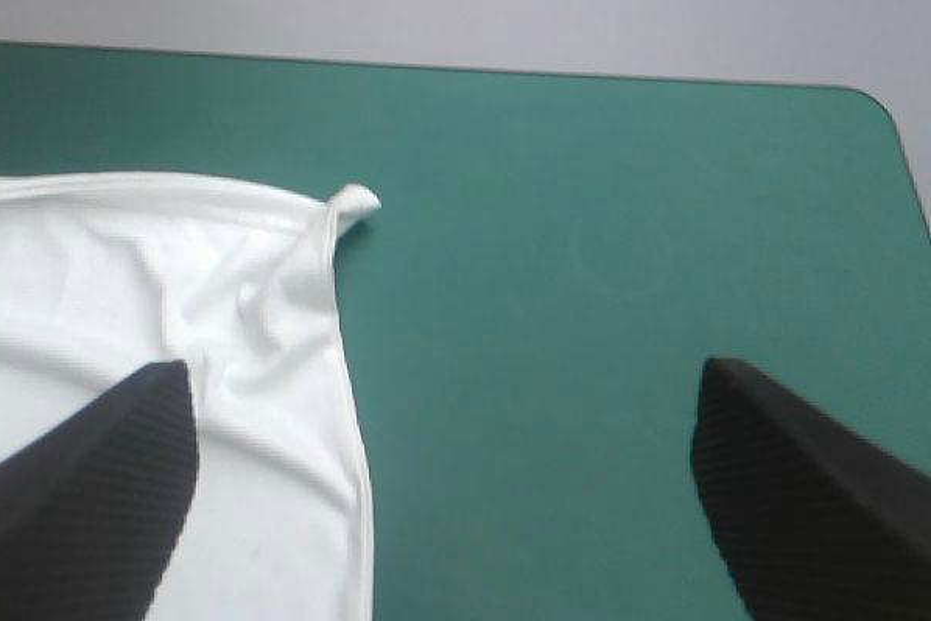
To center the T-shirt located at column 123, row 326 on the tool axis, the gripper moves 158mm to the left and 120mm down.
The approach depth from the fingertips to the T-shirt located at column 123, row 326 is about 242mm.
